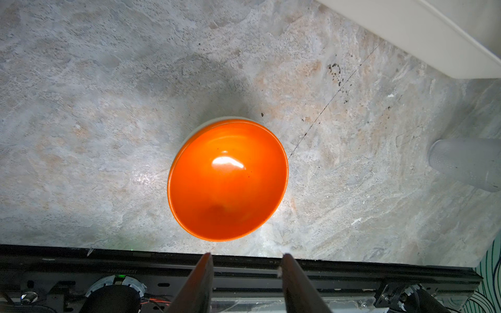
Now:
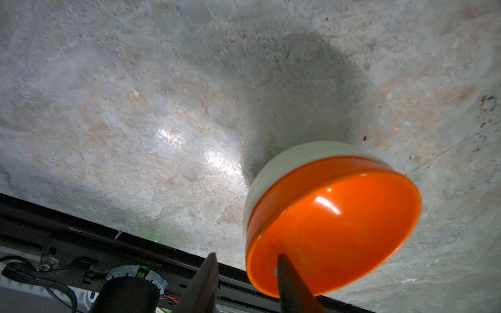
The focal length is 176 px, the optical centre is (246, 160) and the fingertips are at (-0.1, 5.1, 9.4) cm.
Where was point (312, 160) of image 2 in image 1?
[198, 133]
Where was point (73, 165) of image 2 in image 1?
[37, 198]
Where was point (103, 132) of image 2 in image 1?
[58, 164]
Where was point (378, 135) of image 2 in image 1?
[270, 110]
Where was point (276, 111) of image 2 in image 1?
[189, 112]
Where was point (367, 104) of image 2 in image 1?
[252, 90]
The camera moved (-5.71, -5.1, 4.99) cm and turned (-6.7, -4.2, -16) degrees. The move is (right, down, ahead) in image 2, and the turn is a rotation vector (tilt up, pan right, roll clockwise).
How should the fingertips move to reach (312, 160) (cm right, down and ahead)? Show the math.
In image 1: (198, 133)
Lens distortion: small
Corrected for the turn = (198, 133) rotated by (6.7, 4.2, 16) degrees = (223, 102)
Disparity in x = 223 - 312 = -89 px
Pixels from centre = 223 - 246 = -23 px
Depth = (focal length * move right - pixels from centre * move ahead) / disparity = (176 * (-5.71) - (-23) * 4.99) / (-89) = (-1004.96 - (-114.77)) / (-89) = -890.19 / (-89) = 10.0 cm
Right of the camera = (x - centre x) * depth / focal length = (312 - 246) * 10.0 / 176 = 3.8 cm
Down from the camera = (y - centre y) * depth / focal length = (160 - 160) * 10.0 / 176 = 0.0 cm
From the fingertips = (right, down, depth) - fingertips = (3.8, 0.0, 10.0) - (-0.1, 5.1, 9.4) = (3.9, -5.1, 0.6) cm
Between the fingers? no
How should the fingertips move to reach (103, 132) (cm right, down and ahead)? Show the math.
In image 1: (58, 164)
Lens distortion: small, but non-square pixels can throw off triangulation
Depth by eye ≈ 14.8 cm
Right of the camera ≈ -12.0 cm
Down from the camera ≈ -2.2 cm
From the fingertips = (right, down, depth) - fingertips = (-12.0, -2.2, 14.8) - (-0.1, 5.1, 9.4) = (-11.9, -7.3, 5.4) cm
Between the fingers? no
